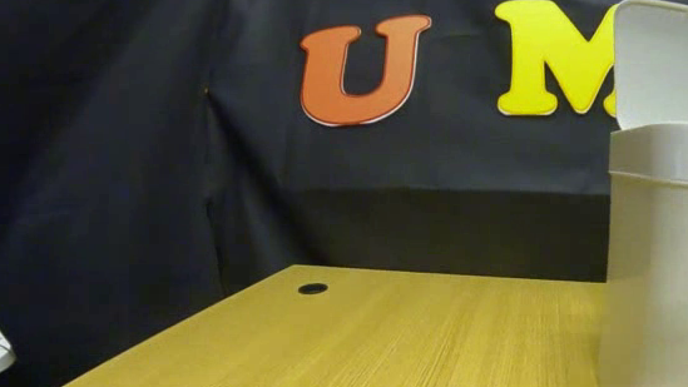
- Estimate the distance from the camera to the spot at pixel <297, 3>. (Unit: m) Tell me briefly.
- Its depth is about 0.883 meters.
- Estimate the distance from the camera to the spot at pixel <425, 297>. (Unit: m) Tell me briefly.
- Its depth is about 0.574 meters.
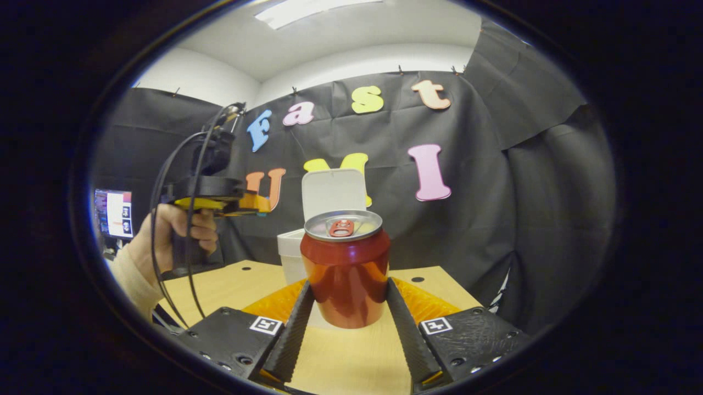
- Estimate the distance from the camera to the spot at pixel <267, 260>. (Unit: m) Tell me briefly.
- Its depth is about 0.929 meters.
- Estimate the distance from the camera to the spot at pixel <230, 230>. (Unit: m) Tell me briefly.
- Its depth is about 0.986 meters.
